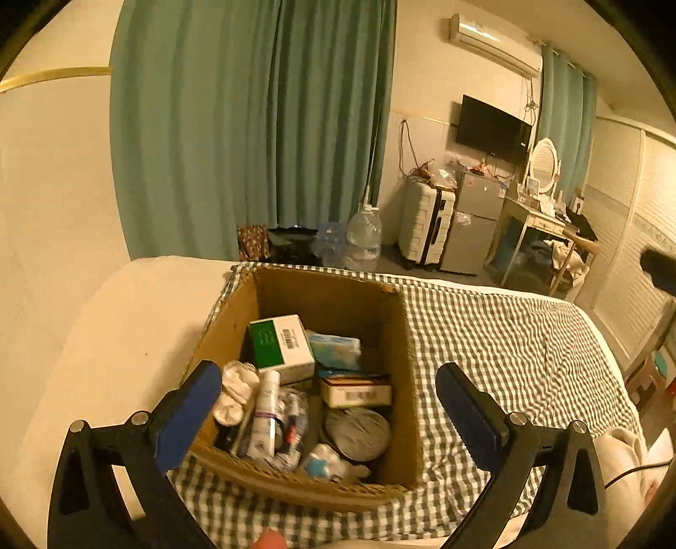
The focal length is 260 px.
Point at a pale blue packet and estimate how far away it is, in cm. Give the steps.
Pixel: (336, 349)
Edge pixels: (310, 348), (360, 356)
Size in the image = sqrt((360 - 310)**2 + (356 - 348)**2) = 51 px
True size ~ 6.7 cm
Distance from the camera = focal length * true size / size in the image = 260 * 6.7 / 51 = 34.2 cm
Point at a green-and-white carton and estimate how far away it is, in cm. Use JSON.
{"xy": [282, 347], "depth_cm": 33.7}
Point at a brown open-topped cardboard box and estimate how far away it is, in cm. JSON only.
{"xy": [325, 380], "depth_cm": 28.6}
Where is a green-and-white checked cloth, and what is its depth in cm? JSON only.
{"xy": [499, 347], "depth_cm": 45.9}
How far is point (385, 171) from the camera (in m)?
1.86
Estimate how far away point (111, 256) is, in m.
0.48
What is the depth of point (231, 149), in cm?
114.3
